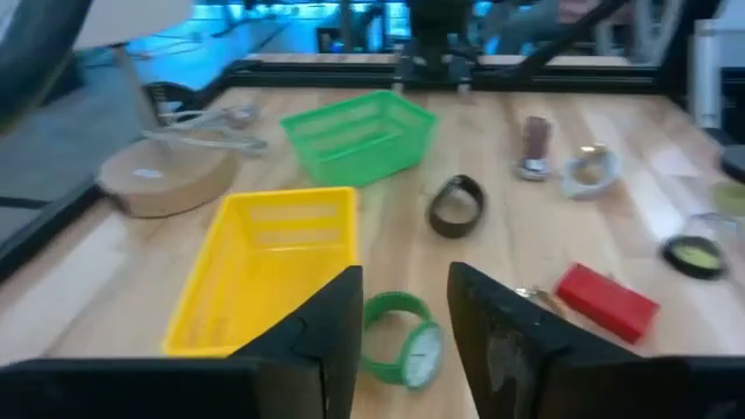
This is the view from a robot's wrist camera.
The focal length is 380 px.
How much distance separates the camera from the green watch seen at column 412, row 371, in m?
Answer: I'd say 0.229 m.
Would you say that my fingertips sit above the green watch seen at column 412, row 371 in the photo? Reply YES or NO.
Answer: YES.
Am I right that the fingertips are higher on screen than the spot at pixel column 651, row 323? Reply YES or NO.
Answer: YES.
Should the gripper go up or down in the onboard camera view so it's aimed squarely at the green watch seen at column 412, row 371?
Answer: Down, as the camera sees it.
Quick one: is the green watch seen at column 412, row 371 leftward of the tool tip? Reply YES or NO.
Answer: NO
